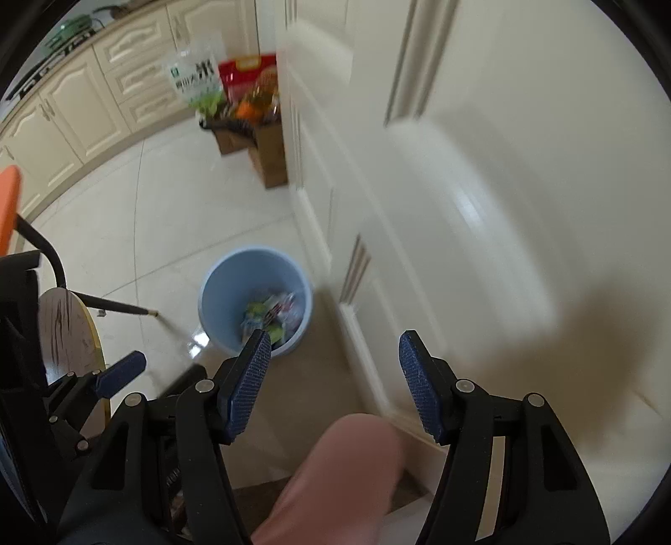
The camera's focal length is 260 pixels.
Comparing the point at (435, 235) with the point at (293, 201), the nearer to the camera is the point at (435, 235).
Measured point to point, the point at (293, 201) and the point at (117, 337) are 31.4 inches apart.
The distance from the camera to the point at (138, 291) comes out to 28.8 inches.
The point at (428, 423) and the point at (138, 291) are 38.6 inches apart.
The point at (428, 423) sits 3.0 inches from the camera.
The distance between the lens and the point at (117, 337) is 26.0 inches.
